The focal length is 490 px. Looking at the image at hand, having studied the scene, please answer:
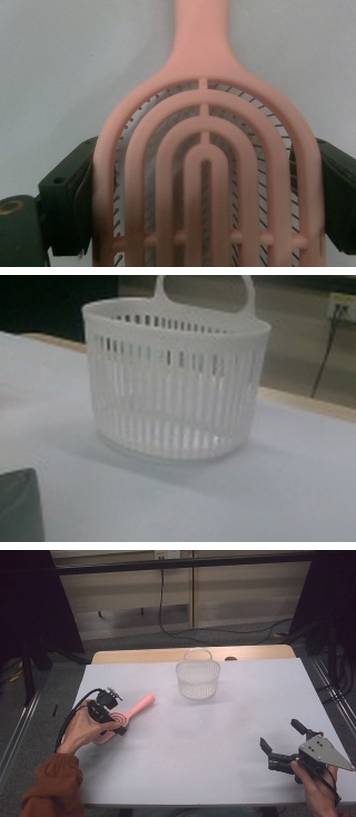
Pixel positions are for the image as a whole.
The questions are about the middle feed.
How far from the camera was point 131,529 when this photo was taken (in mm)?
273

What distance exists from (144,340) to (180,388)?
3.8 cm

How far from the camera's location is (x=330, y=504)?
0.984ft

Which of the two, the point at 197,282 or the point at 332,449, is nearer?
the point at 332,449

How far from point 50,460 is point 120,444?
0.052 meters

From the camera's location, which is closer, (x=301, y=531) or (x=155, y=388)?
(x=301, y=531)

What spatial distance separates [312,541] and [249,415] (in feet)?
0.396

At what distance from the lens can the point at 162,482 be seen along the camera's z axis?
32.2 centimetres

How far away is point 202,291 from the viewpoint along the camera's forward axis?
1661 millimetres

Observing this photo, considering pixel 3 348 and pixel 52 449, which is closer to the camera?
pixel 52 449

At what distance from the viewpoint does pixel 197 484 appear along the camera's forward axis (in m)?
0.321

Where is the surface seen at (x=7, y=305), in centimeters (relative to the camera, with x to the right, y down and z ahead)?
(-47.7, -28.9, 148.0)

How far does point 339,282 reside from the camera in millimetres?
1408

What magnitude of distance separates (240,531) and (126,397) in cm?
12.8

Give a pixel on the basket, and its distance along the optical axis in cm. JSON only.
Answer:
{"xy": [175, 383], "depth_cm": 32.6}

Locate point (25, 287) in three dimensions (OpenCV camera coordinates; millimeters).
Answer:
(-419, -335, 1455)

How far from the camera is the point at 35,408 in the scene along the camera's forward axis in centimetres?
43.8

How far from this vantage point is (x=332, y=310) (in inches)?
56.57
